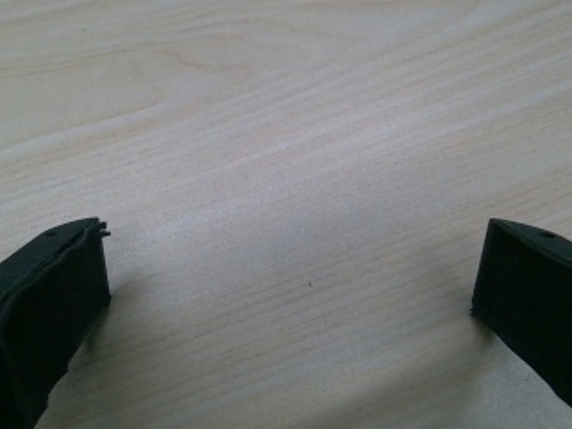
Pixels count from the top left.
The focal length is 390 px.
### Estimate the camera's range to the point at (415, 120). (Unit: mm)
129 millimeters

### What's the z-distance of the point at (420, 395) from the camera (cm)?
9.4 centimeters

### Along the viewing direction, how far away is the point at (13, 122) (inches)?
4.8 inches

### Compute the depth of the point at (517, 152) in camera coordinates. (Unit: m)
0.126 meters

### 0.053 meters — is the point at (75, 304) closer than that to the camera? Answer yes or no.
No

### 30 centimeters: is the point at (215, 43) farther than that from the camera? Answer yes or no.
No

